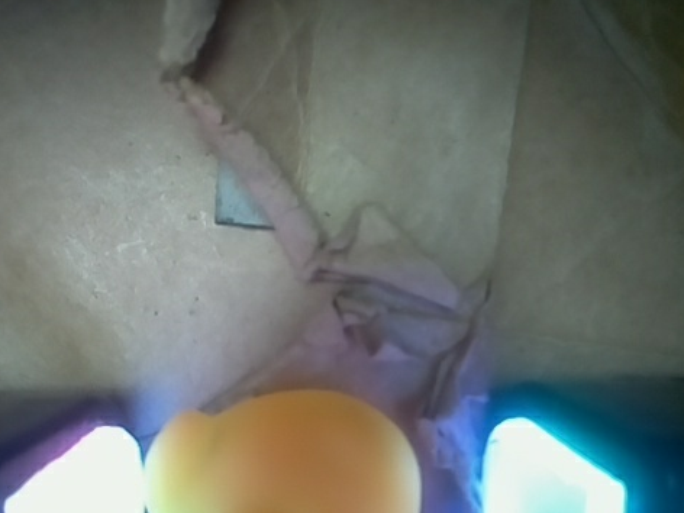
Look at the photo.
Input: Is the point at (223, 206) nearer than 29mm to the camera or not? True or false?
Output: False.
Input: The point at (567, 196) is how far from the point at (583, 16)? Use millimeters.
Output: 25
Input: what's the real distance the point at (229, 378) to the point at (442, 345)
Use millimeters.
Output: 29
Input: The point at (547, 219) is how far from the point at (465, 322)? Use millimeters.
Output: 18
Input: what depth is the point at (465, 322) at
Use millimeters.
Output: 65
Input: Need depth of the point at (583, 16) from the camera. Use millimeters.
Output: 66
Input: I want to know how far the point at (547, 219) is from the camera. Use millimeters.
Output: 66
